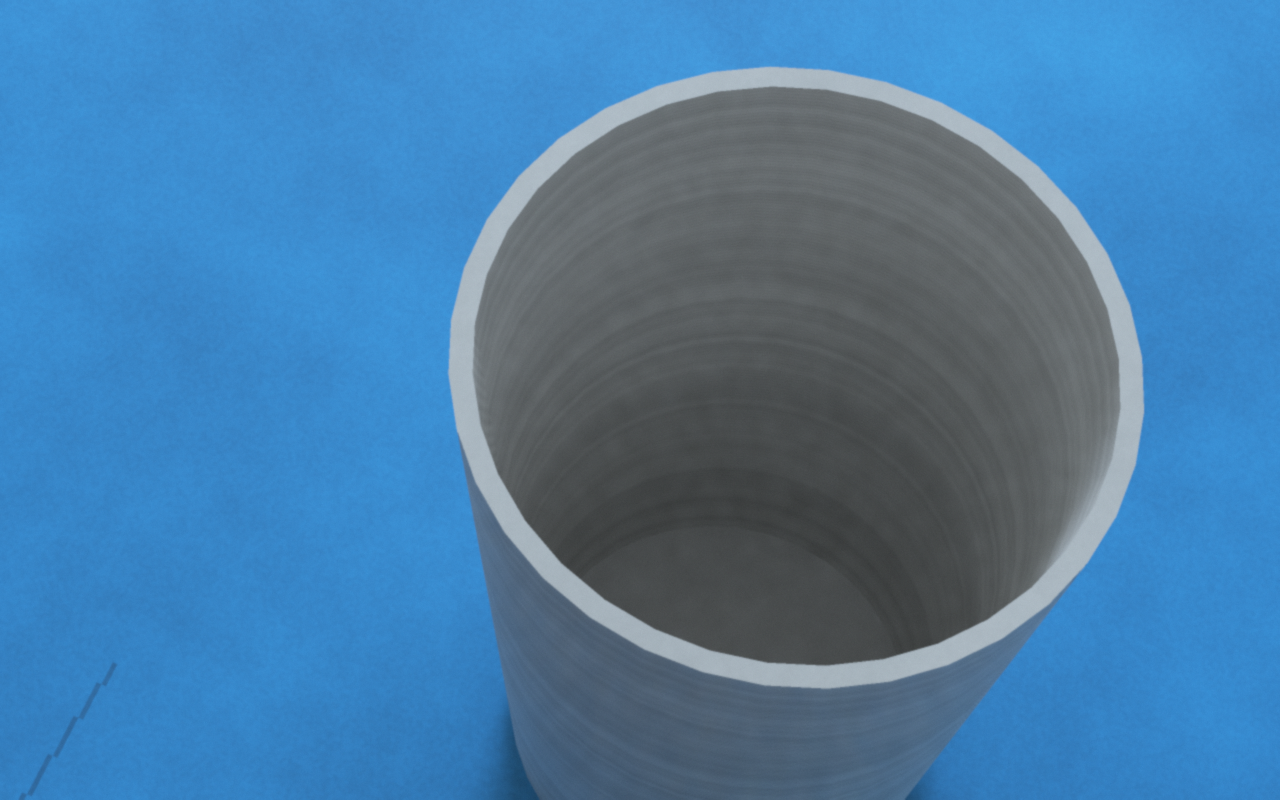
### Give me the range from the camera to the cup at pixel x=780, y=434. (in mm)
Roughly 605 mm

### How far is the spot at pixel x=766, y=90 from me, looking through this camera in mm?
Roughly 539 mm

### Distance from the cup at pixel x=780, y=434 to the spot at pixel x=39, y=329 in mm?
Roughly 119 mm

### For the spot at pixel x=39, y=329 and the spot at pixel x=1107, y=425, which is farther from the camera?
The spot at pixel x=39, y=329

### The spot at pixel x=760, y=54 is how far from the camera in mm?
Roughly 671 mm

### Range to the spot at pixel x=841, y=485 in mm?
Roughly 609 mm

